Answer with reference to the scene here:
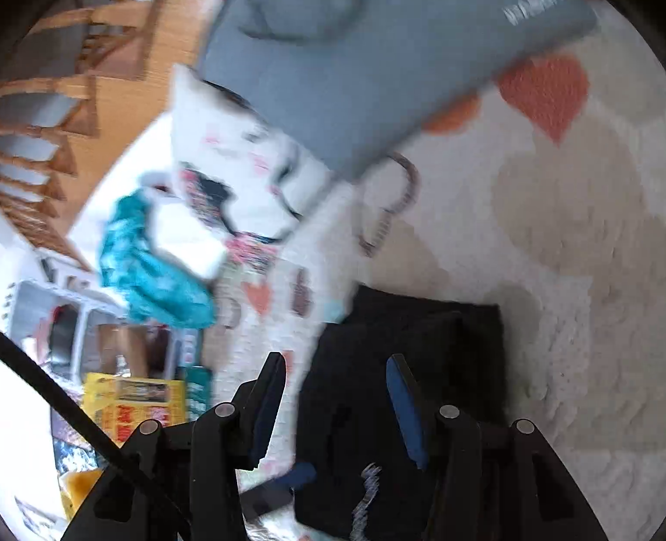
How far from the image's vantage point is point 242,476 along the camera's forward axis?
443 mm

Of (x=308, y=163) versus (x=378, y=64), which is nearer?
(x=378, y=64)

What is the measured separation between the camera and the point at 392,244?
252 mm

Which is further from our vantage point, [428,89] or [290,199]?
[290,199]

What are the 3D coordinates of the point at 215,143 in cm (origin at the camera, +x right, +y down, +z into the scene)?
(-18.6, -20.7, 36.3)

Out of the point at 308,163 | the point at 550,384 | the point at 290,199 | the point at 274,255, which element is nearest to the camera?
the point at 550,384

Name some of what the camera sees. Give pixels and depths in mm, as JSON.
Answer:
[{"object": "pants", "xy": [359, 381], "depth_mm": 176}]

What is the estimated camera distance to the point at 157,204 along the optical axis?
0.663 m

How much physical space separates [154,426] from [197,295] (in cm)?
75.7

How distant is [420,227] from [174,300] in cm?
74.3

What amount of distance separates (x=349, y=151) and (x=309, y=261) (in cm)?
18.0

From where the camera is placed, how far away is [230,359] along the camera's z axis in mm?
588

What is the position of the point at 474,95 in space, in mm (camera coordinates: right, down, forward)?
(130, -166, 183)

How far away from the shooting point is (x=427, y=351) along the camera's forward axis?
13.7 cm

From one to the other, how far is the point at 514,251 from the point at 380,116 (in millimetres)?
194

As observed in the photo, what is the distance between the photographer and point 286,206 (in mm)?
406

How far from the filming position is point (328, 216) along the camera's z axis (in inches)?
15.16

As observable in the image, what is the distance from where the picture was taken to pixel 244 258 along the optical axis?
536 millimetres
